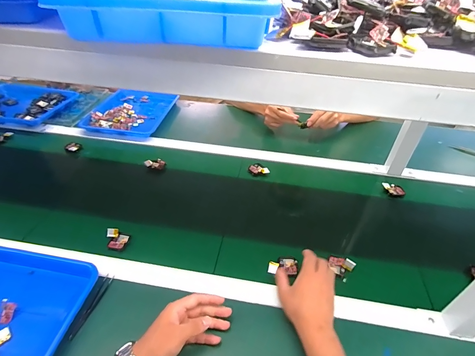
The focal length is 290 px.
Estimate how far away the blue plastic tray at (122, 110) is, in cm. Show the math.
Opposite edges: (77, 125), (179, 96)
Real size across the line of sight ≈ 38.1 cm
Size in the image = sqrt((179 - 77)^2 + (125 - 96)^2) = 106 px
Distance = focal length * real size / size in the image = 290 * 38.1 / 106 = 104.2 cm
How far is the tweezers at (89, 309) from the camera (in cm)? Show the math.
Opposite edges: (109, 277), (70, 340)
Real size across the line of sight ≈ 13.0 cm
Size in the image = sqrt((109 - 70)^2 + (340 - 277)^2) = 74 px
Distance = focal length * real size / size in the image = 290 * 13.0 / 74 = 50.9 cm
